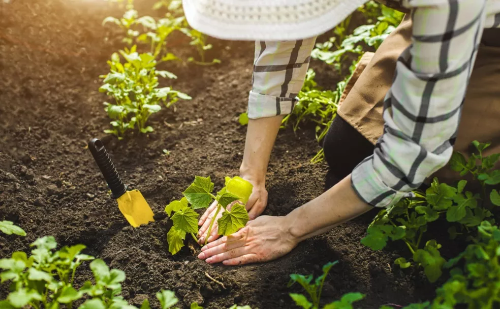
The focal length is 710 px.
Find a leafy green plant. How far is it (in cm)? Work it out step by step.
Pixel: (135, 92)
Edges: (122, 137), (135, 46)
Apparent size = sqrt((135 - 122)**2 + (137 - 46)**2) = 92 px
Real size ~ 21.6 cm
Depth = focal length * real size / apparent size = 710 * 21.6 / 92 = 166.7 cm
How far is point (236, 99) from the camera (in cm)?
180.9
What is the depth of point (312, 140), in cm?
165.8
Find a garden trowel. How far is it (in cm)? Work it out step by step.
Pixel: (120, 190)
Edges: (90, 141), (145, 223)
Apparent size = sqrt((145 - 90)**2 + (223 - 141)**2) = 99 px
Real size ~ 20.0 cm
Depth = focal length * real size / apparent size = 710 * 20.0 / 99 = 143.4 cm
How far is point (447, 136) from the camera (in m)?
1.137
